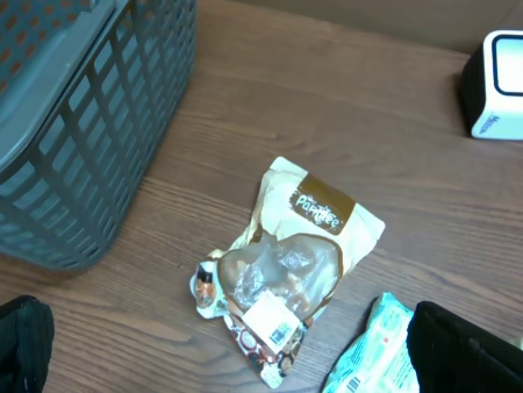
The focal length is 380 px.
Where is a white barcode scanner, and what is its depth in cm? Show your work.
Pixel: (508, 78)
Opposite edges: (505, 30), (513, 140)
Apparent size = √((513 - 505)² + (140 - 30)²) = 110 px
Actual size ≈ 14.4 cm
Depth = focal length × actual size / apparent size = 380 × 14.4 / 110 = 49.7 cm
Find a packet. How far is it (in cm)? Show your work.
Pixel: (263, 284)
Opposite edges: (234, 241), (326, 303)
Apparent size = √((326 - 234)² + (303 - 241)²) = 111 px
Actual size ≈ 12.1 cm
Depth = focal length × actual size / apparent size = 380 × 12.1 / 111 = 41.4 cm
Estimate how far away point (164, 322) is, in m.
0.407
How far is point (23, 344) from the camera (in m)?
0.087
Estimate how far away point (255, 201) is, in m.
0.475
